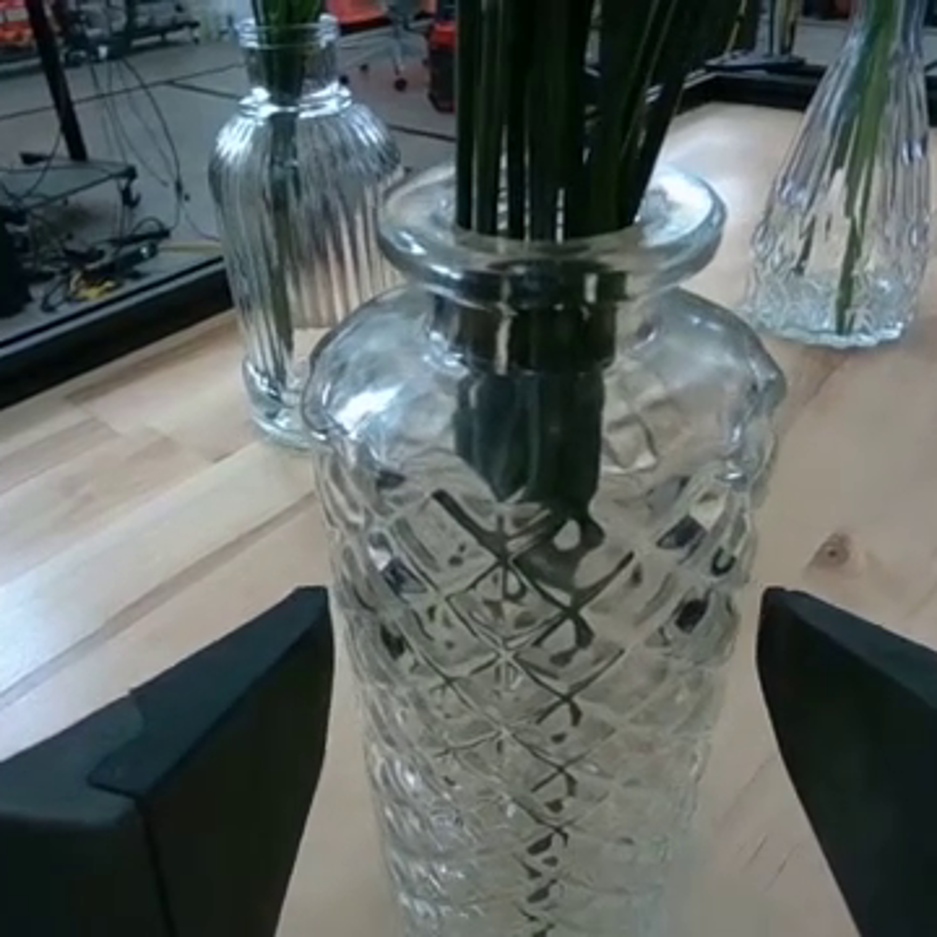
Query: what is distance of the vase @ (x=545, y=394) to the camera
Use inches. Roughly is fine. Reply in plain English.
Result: About 3 in.
